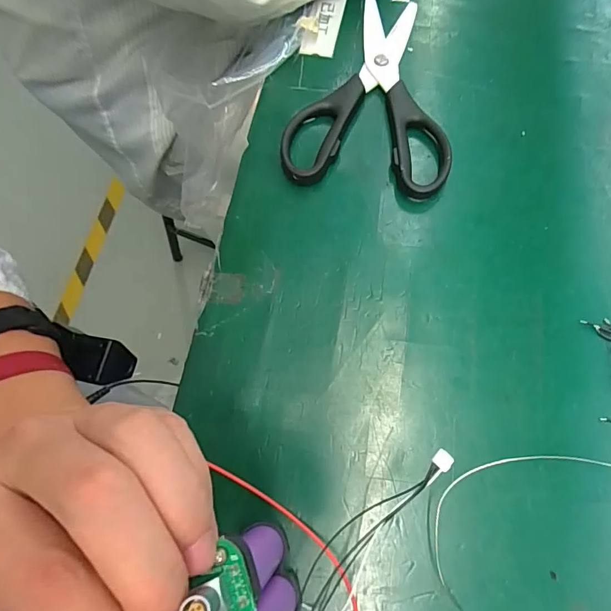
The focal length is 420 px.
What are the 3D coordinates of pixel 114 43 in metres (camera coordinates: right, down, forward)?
(-0.200, -0.279, 0.478)

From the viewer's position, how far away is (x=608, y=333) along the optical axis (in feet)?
0.746

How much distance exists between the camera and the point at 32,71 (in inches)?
20.98

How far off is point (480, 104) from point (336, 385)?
231 millimetres

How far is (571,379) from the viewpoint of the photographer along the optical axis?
22.1 centimetres

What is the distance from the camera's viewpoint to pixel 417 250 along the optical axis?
260 millimetres

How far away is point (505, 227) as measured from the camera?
0.259 m

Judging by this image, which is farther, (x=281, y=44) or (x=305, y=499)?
(x=281, y=44)

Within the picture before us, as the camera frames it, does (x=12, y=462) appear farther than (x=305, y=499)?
No

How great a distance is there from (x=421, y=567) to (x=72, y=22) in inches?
22.43

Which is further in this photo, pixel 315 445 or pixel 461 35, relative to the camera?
pixel 461 35

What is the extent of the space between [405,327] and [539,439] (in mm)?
94

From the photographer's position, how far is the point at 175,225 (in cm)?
99.7

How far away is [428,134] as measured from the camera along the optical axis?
288 mm

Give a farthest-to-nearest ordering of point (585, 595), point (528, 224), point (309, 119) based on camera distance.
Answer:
point (309, 119), point (528, 224), point (585, 595)

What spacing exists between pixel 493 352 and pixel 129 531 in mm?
195

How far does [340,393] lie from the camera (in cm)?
23.0

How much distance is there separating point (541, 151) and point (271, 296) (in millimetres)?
215

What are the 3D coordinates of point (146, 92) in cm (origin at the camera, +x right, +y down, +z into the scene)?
(-18.2, -24.9, 51.9)

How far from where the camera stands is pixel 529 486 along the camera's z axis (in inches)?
8.11

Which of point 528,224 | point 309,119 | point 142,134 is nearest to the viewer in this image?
point 528,224

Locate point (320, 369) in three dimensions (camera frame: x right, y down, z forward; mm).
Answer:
(10, 36, 234)

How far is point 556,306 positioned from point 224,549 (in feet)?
0.709
